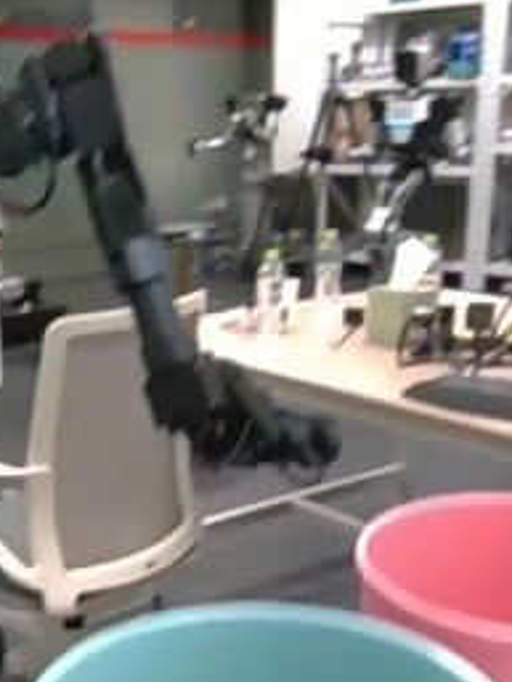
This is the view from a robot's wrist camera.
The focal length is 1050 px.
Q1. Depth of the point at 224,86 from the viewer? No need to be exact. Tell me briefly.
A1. Around 855 centimeters.

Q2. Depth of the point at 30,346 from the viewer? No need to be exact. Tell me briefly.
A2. Around 616 centimeters.

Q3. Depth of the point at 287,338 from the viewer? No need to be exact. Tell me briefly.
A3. Around 256 centimeters.

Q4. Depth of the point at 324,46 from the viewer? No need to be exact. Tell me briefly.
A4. Around 837 centimeters.

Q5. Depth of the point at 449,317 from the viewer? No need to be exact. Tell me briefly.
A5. Around 240 centimeters.

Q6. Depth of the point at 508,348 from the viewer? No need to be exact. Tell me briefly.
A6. Around 231 centimeters.

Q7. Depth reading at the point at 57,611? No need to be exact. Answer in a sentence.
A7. I'd say 192 centimeters.

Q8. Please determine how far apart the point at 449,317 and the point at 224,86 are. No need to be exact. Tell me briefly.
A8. Close to 647 centimeters.

